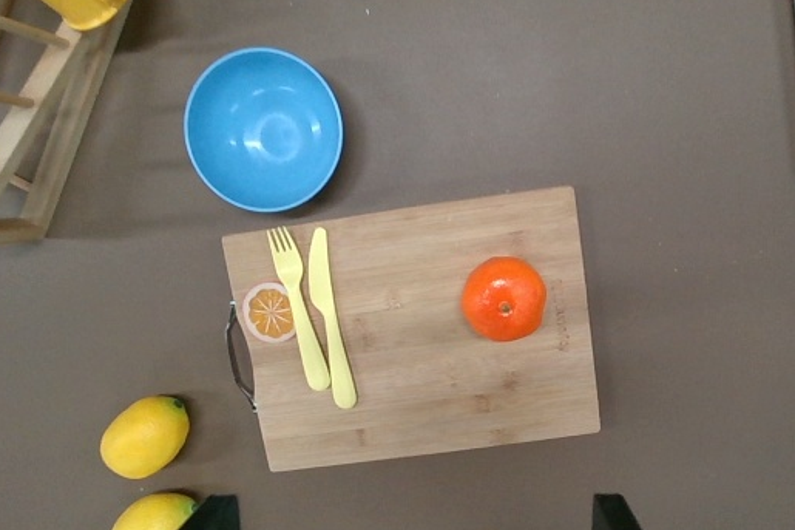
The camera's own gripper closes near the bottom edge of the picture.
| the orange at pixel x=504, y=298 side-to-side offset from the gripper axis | right 50 mm |
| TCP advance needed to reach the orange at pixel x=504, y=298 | 337 mm |
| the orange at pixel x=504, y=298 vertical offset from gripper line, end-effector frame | up 19 mm |
